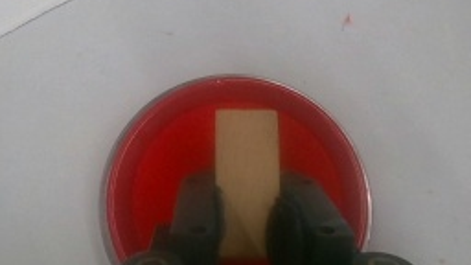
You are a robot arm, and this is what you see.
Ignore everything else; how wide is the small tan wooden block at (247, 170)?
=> 14 mm
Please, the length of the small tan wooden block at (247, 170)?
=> 35 mm
